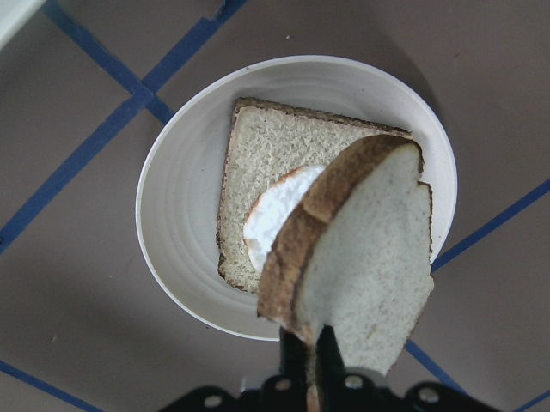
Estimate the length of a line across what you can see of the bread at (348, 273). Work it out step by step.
Actual size ≈ 8.5 cm
Opposite edges: (312, 347), (414, 142)
Apparent size = √((414 - 312)² + (347 - 142)²) = 229 px
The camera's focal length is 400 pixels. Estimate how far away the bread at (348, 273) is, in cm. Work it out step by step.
Distance = focal length · actual size / apparent size = 400 · 8.5 / 229 = 14.8 cm
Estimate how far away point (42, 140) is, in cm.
22.7
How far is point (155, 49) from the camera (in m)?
0.212
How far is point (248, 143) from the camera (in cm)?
22.3
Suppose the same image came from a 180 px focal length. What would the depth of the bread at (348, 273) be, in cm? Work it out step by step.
Distance = focal length · actual size / apparent size = 180 · 8.5 / 229 = 6.7 cm
